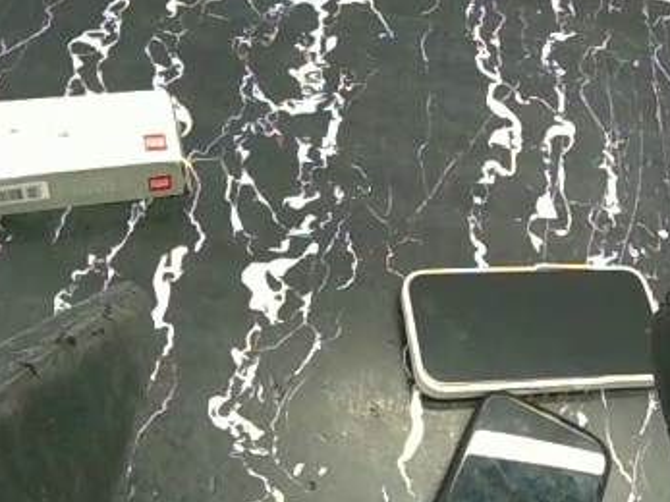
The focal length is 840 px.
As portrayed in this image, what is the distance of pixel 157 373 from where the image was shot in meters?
0.432

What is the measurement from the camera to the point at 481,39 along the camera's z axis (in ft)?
2.006

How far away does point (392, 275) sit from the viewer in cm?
48.3

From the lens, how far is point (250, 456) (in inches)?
16.32

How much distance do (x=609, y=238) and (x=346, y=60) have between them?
0.709ft

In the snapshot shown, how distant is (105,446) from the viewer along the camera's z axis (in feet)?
0.437

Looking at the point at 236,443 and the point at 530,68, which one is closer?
the point at 236,443

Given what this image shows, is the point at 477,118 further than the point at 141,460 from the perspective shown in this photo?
Yes

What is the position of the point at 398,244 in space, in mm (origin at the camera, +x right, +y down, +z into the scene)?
(39, -4, 496)

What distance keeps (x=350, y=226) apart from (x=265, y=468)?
153mm

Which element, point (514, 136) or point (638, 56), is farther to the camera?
point (638, 56)

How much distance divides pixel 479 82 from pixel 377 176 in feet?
0.401

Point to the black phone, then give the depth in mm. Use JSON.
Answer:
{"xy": [530, 329], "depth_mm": 463}

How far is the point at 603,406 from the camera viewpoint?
1.480 ft

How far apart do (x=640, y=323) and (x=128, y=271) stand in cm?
28.9

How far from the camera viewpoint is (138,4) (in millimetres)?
583

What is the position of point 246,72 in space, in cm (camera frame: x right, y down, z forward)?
(-5.8, -11.9, 55.9)

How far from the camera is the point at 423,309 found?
1.522 ft
